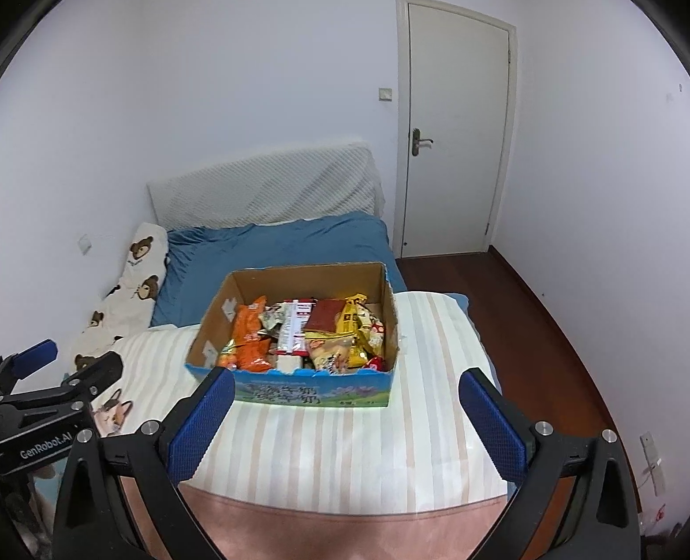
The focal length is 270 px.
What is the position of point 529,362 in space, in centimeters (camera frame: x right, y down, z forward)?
(116.4, 50.7, 136.5)

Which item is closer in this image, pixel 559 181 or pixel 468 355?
pixel 468 355

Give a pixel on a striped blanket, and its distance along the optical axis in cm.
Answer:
[348, 433], 41.5 cm

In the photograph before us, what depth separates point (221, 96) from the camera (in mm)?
1404

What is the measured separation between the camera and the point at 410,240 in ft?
7.248

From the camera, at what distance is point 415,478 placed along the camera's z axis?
1.113 feet

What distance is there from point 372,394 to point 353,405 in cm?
5.6

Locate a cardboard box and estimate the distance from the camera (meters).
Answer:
[216, 310], 0.538 meters

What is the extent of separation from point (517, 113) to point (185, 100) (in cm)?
248.5

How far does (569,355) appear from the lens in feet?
4.380

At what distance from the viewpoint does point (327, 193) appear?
71.49 inches

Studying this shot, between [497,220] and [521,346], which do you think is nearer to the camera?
[521,346]

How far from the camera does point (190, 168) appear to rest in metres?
1.651

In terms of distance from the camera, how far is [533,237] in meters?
1.704

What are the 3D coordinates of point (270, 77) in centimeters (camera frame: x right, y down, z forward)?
(-49.1, -135.7, 138.6)

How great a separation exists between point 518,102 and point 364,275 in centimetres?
211.5

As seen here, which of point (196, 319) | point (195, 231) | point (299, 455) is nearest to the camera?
point (299, 455)

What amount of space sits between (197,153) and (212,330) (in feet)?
5.550

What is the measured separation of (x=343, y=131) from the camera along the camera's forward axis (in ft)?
5.503
